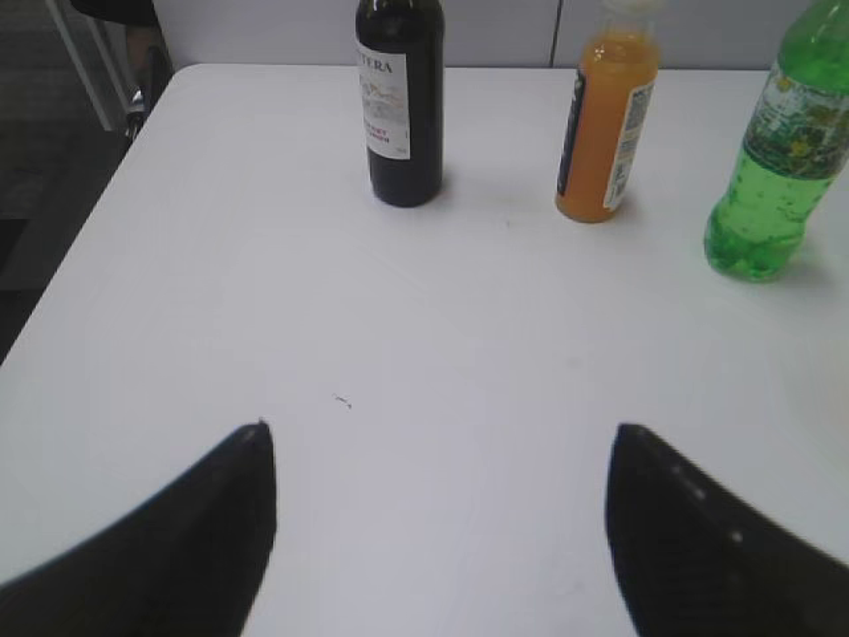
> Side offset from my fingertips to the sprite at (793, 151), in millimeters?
right: 196 millimeters
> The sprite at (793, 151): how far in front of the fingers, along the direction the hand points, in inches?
roughly 10.4 inches
